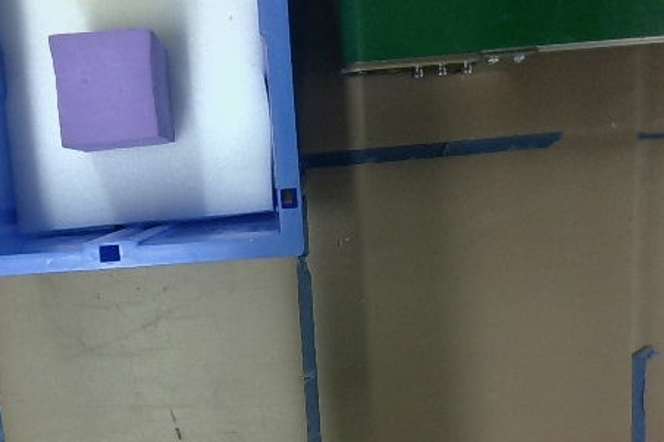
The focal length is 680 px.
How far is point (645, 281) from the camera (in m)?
0.48
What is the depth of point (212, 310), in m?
0.50
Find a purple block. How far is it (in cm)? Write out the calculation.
Location: (113, 102)
Edges: (106, 31), (117, 147)
Size in pixels = √((117 - 106)² + (147 - 31)²) = 117 px
Real size ≈ 6.4 cm
Depth = focal length · real size / size in pixels = 680 · 6.4 / 117 = 37.2 cm
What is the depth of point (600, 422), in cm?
50.3
